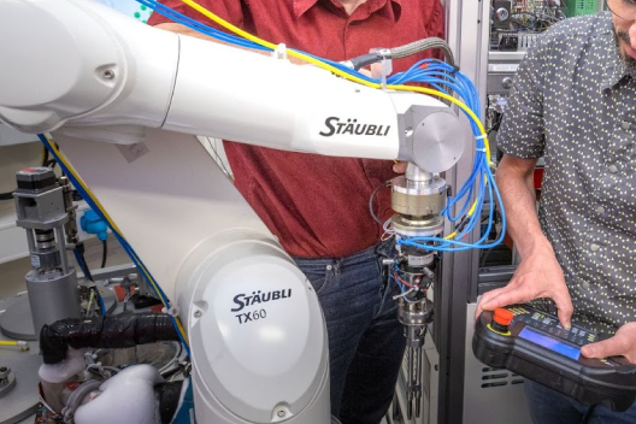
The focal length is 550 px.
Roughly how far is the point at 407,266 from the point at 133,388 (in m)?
0.63

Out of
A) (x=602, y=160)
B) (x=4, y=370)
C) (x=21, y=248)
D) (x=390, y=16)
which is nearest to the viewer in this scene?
(x=602, y=160)

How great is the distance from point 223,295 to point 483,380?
112 cm

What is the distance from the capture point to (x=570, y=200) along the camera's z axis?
3.19 ft

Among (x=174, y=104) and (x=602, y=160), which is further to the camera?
(x=602, y=160)

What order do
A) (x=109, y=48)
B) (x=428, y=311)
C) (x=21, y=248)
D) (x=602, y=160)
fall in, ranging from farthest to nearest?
(x=21, y=248) > (x=602, y=160) > (x=428, y=311) > (x=109, y=48)

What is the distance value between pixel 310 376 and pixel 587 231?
61 centimetres

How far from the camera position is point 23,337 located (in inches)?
57.0

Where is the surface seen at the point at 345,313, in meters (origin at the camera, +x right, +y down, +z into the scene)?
(0.07, 0.22, 1.22)

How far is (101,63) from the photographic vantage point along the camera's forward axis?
0.49 m

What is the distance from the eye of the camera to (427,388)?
1.71 metres

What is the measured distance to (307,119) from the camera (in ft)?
1.85

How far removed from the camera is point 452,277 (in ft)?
4.67

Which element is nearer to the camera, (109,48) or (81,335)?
(109,48)

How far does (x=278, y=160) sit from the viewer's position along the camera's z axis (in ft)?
3.65

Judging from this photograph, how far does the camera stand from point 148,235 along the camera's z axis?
27.6 inches

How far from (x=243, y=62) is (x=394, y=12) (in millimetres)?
645

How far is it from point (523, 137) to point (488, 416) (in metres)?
0.85

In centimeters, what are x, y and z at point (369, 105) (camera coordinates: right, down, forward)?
(6, -12, 57)

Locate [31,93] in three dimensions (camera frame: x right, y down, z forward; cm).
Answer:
(-23, -10, 49)

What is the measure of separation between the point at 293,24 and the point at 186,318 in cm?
61

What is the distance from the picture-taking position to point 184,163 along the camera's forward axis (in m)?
0.68
